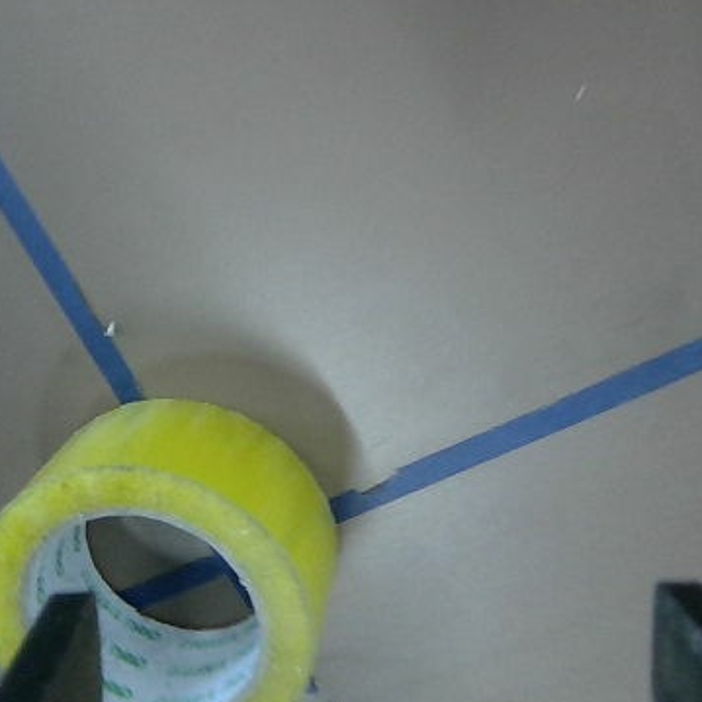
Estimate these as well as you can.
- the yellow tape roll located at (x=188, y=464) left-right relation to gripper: left
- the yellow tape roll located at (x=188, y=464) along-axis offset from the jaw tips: 4.5 in
